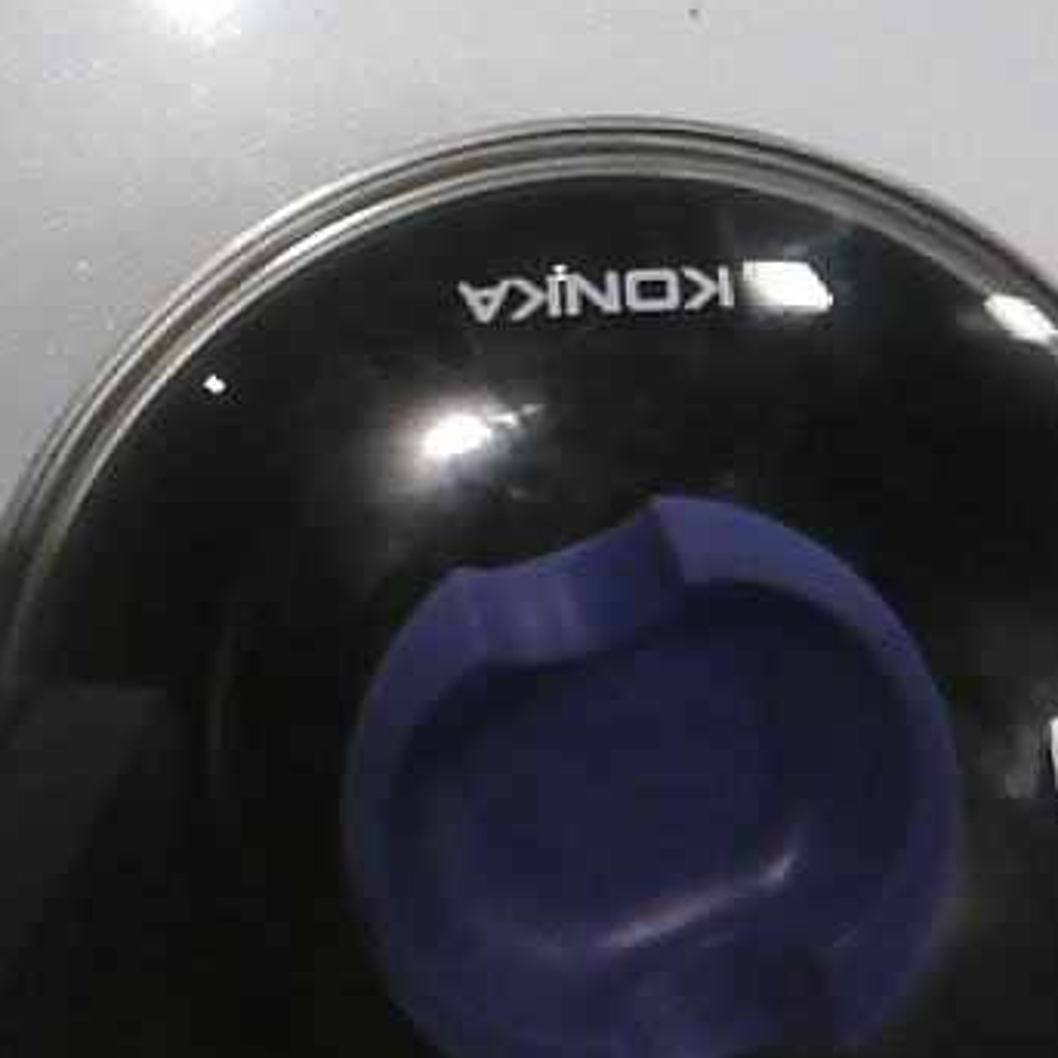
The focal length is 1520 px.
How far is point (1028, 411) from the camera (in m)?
0.190
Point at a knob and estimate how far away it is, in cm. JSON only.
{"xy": [655, 855], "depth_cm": 14.6}
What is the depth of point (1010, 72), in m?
0.299
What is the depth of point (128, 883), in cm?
9.9
